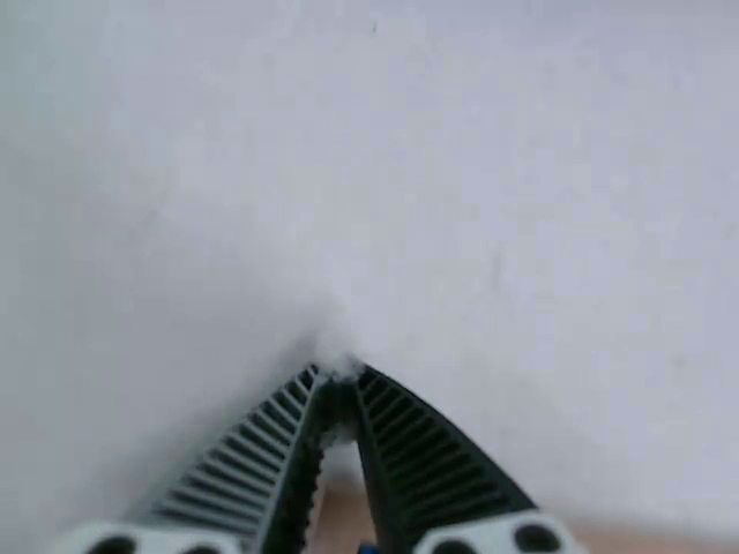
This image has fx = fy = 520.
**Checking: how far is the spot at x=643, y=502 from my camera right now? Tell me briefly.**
That's 13.9 centimeters.

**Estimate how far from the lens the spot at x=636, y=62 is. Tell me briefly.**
About 14.8 centimeters.

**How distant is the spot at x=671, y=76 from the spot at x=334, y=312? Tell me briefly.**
Straight line: 11.6 centimeters.

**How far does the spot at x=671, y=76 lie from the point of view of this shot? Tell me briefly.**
Close to 14.8 centimeters.

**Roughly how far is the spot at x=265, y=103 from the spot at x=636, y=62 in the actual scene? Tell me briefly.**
Close to 10.5 centimeters.

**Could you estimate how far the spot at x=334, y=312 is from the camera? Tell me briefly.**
13.6 centimeters or so.

